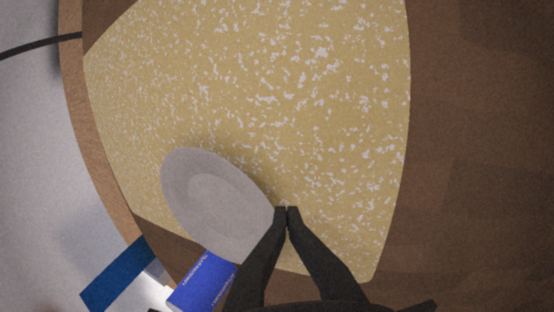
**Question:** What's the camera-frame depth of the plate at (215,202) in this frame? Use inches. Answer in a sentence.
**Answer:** The camera is separated from the plate at (215,202) by 9.3 inches.

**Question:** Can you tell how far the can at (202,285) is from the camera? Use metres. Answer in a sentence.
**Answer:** The can at (202,285) lies at roughly 0.241 metres from the camera.

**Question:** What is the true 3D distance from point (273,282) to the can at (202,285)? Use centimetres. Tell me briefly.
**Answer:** Straight-line distance, point (273,282) to the can at (202,285): 11.1 centimetres.

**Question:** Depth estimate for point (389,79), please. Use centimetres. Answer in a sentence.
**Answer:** The camera is separated from point (389,79) by 12.0 centimetres.

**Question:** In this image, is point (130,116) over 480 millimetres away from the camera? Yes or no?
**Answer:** no

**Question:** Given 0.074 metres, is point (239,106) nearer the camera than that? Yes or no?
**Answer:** no

